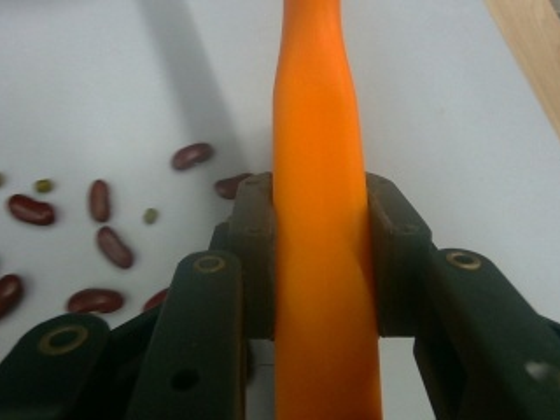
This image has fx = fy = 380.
The handle located at (321, 105) is at a depth of 81 millimeters.
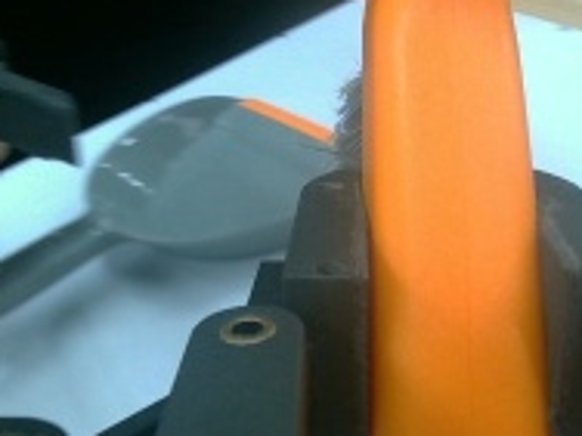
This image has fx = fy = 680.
The handle located at (450, 245) is at a depth of 80 millimeters.
